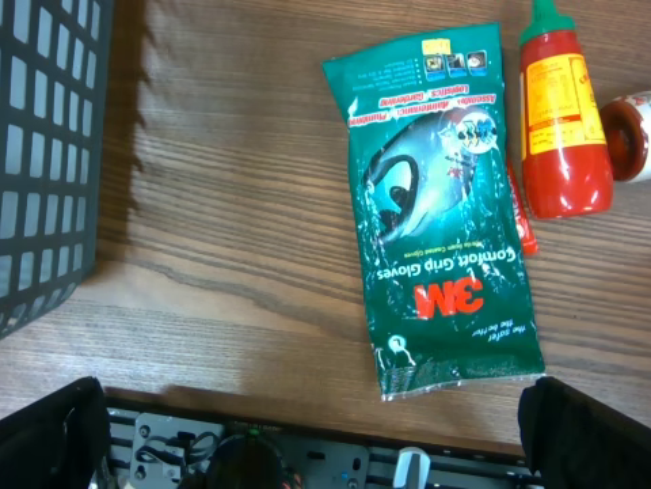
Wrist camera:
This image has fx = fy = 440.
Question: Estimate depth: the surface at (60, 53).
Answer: 11.0 in

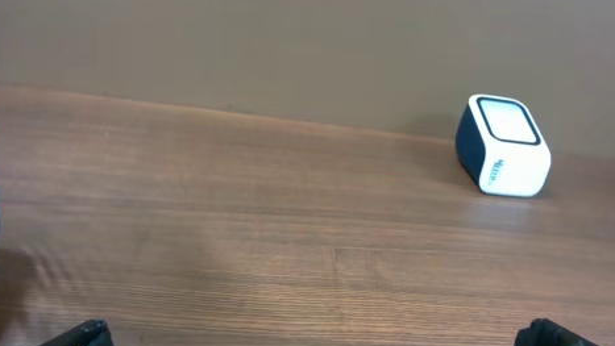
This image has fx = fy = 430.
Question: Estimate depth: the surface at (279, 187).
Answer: 18.1 in

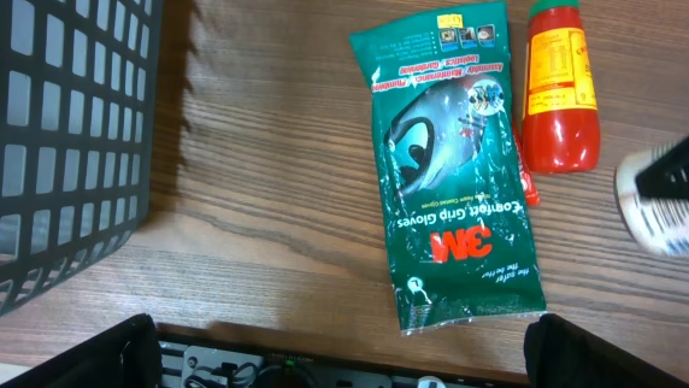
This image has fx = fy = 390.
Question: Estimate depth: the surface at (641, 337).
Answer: 15.1 in

